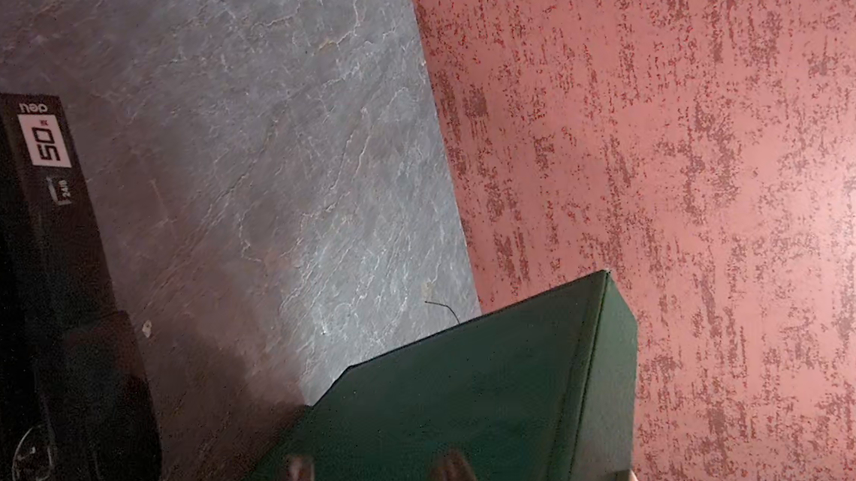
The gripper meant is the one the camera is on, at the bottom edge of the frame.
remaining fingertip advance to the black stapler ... 7cm
